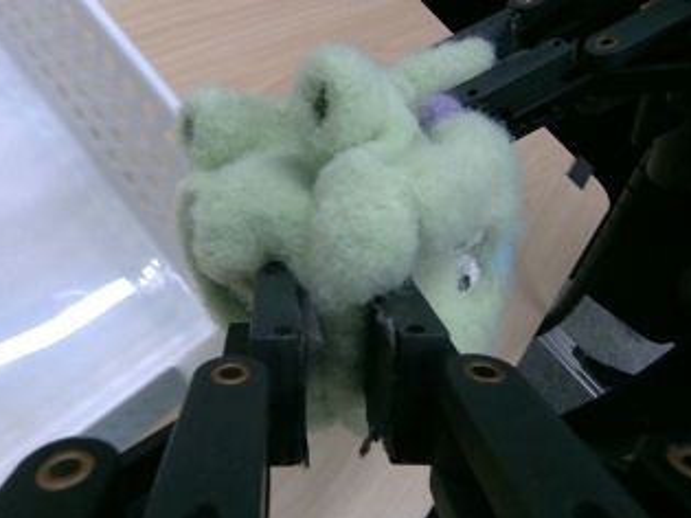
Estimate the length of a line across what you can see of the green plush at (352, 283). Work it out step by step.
Actual size: about 8.1 cm
Edge pixels: (345, 44), (357, 430)
Apparent size = sqrt((357 - 345)^2 + (430 - 44)^2) = 386 px
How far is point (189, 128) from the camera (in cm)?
10.6
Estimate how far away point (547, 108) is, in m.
0.13
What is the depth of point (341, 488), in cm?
23.3
